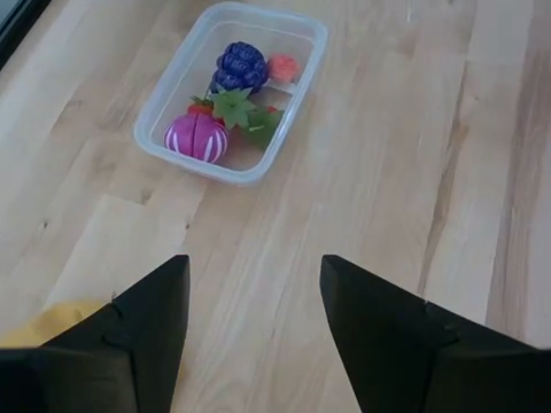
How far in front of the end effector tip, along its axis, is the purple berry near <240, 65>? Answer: around 25.2 cm
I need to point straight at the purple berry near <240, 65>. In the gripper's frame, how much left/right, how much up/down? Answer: 0.3 cm to the right and 6.3 cm up
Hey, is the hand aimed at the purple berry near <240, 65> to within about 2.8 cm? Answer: no
